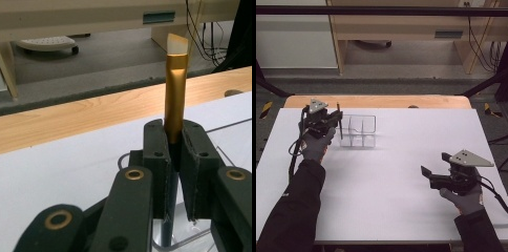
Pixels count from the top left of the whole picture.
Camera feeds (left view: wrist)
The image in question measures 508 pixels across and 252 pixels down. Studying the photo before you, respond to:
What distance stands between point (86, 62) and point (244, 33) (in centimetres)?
105.8

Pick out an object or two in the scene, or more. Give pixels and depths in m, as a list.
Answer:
- gold-handled brush [174, 100]: 0.094 m

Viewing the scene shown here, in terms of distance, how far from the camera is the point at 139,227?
0.051m

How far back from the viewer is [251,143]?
183 mm

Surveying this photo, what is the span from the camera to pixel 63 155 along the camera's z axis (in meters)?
0.274

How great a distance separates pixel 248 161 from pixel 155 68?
151.6 centimetres

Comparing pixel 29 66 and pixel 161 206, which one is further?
pixel 29 66

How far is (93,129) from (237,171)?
0.906 feet

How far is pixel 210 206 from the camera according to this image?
77 millimetres

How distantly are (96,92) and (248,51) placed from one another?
0.948 meters

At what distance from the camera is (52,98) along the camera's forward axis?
1365 mm

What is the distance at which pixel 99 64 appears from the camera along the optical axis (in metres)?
1.662

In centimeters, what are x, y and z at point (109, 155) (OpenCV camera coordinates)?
(-1.9, 3.4, 27.5)

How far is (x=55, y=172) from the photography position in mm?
257

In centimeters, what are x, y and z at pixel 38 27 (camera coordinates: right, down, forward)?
(-43.4, -49.1, 117.8)

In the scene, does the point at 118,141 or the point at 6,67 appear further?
the point at 6,67

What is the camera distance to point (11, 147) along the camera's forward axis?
1.011ft

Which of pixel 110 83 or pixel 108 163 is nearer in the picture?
pixel 108 163
